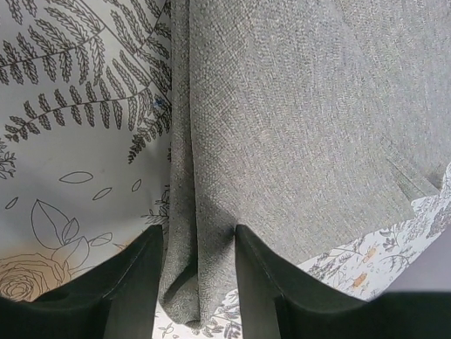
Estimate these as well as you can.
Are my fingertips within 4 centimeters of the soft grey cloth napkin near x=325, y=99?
no

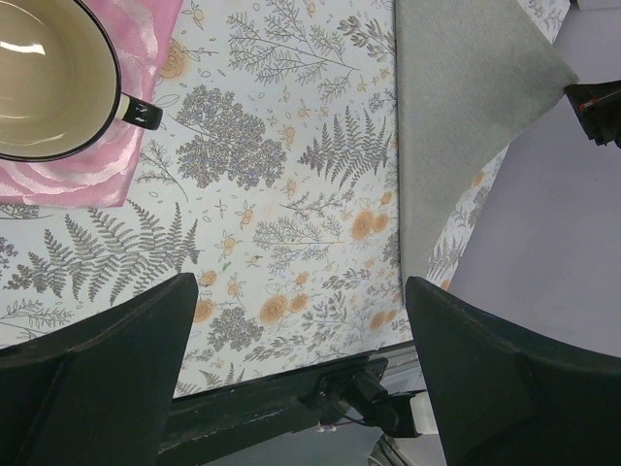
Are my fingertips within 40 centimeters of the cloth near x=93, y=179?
yes

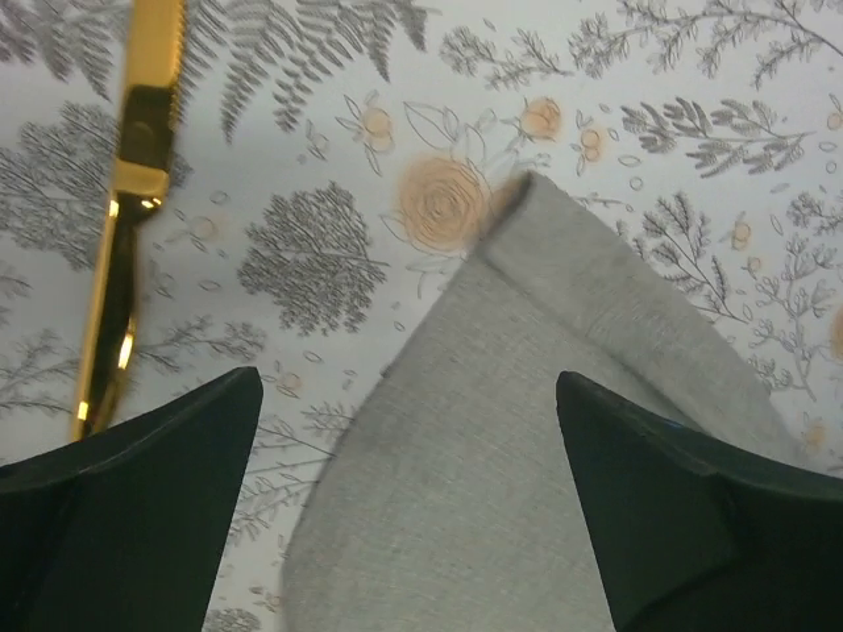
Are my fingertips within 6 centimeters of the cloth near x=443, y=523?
no

